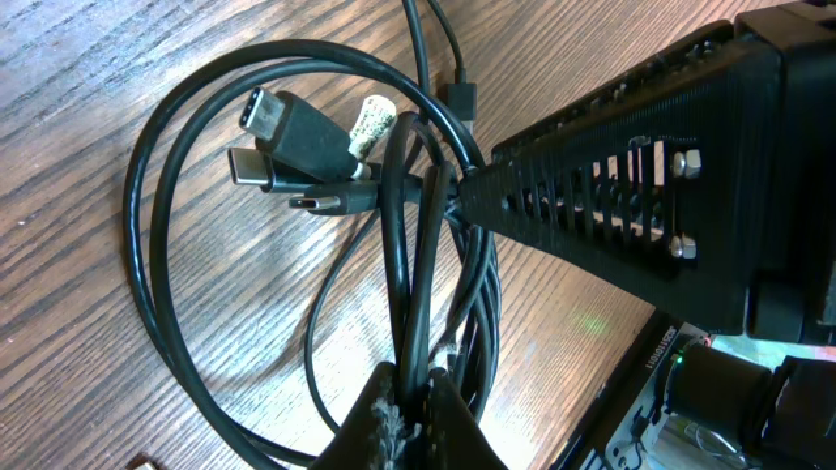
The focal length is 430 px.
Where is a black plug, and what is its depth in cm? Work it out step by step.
Position in the image: (301, 137)
Opposite edges: (246, 108), (367, 169)
Apparent size = √((367 - 246)² + (169 - 108)²) = 136 px
True size ≈ 4.3 cm
Distance = focal length · true size / apparent size = 430 · 4.3 / 136 = 13.6 cm
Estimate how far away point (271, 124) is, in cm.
12.2
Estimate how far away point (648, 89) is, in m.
0.099
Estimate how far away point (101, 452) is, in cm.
15.6
